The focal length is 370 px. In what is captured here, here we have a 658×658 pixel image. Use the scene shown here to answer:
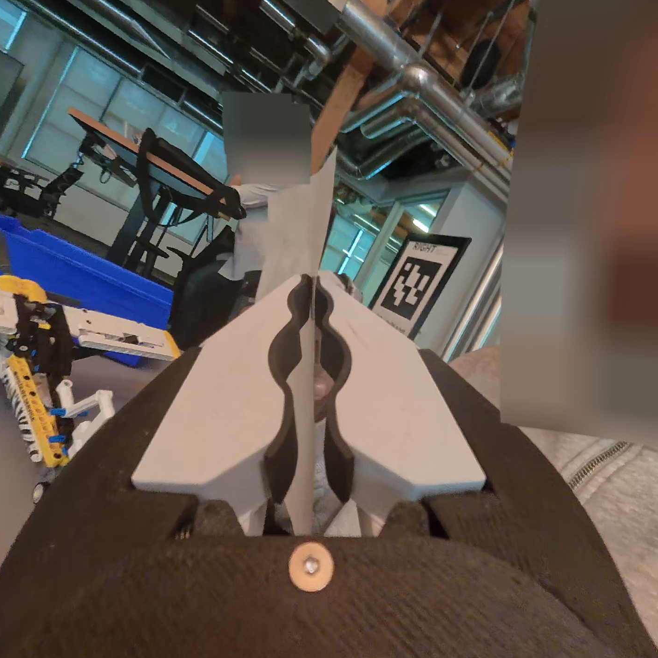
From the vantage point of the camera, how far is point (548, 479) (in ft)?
0.223

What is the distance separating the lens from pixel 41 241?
2.051ft

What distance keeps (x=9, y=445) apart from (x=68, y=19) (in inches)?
270.79

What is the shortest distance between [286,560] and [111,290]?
0.546 meters

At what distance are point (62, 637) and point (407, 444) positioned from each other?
0.183 ft

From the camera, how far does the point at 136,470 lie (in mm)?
66

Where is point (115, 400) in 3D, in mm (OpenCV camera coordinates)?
(-253, 83, 435)

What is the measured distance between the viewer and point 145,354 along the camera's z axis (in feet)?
1.263

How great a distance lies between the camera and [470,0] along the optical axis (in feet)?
8.533

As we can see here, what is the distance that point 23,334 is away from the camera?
285mm

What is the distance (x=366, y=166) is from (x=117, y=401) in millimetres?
4106

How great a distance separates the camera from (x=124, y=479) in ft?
0.213

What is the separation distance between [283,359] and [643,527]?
248mm

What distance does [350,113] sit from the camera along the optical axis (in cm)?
308.7

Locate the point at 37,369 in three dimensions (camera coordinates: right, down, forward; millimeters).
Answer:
(-221, 30, 276)

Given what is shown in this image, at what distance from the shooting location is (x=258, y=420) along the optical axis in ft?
0.249

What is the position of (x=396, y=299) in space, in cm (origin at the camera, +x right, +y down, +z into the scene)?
(16.7, -7.7, 95.9)

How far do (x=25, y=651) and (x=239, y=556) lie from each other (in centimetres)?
2.5
